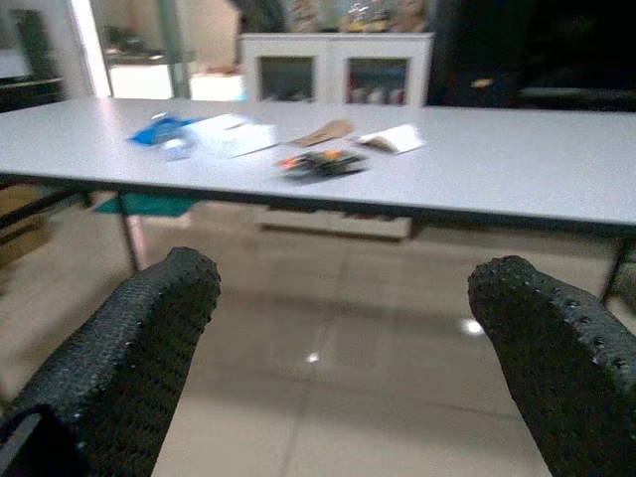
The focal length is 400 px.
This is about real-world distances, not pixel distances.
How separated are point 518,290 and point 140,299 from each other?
7.6 centimetres

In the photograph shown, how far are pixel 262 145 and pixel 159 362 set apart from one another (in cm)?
66.4

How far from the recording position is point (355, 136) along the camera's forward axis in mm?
768

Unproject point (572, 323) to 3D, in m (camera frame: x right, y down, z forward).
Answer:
(0.044, 0.016, 0.069)

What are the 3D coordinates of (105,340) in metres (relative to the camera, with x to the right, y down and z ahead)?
(-0.034, 0.017, 0.063)

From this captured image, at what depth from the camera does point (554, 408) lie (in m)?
0.073

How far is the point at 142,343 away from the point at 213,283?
1.35 inches

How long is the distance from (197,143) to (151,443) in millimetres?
644

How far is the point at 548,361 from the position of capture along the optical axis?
0.246ft

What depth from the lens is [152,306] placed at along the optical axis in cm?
7.1

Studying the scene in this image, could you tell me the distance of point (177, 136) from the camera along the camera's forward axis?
0.686 metres

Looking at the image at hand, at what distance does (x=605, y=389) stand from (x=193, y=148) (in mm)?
678

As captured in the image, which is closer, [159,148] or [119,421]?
[119,421]

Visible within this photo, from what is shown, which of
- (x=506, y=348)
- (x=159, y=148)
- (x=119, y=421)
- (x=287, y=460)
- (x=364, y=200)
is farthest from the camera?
(x=287, y=460)

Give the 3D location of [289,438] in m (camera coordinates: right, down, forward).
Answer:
(-0.068, 0.500, 0.974)

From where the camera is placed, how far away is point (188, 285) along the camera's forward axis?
8.5 cm

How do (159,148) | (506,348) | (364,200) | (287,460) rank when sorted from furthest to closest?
(287,460) → (159,148) → (364,200) → (506,348)

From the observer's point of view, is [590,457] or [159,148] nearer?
[590,457]

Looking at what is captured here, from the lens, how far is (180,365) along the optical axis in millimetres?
84

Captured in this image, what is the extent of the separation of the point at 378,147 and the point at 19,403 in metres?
0.676

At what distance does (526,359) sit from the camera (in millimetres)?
83

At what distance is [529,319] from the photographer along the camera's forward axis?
8.2cm

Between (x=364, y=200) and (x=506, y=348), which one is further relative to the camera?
(x=364, y=200)
